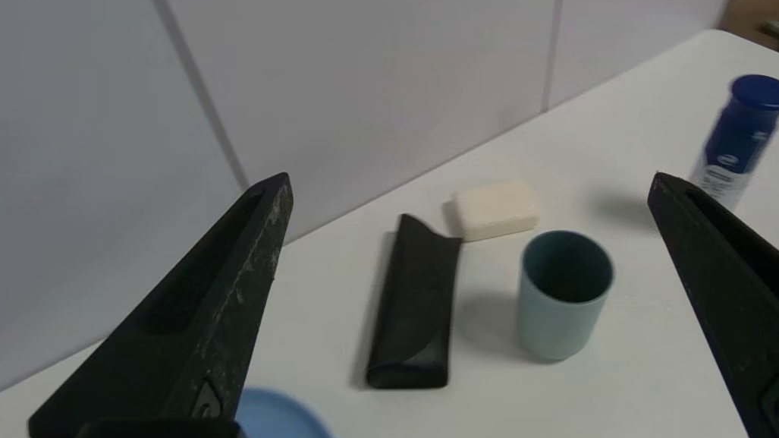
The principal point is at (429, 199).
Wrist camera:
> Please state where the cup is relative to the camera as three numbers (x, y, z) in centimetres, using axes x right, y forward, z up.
(11.7, 41.4, -5.7)
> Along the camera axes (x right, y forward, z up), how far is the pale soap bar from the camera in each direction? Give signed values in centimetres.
(7.3, 54.0, -0.8)
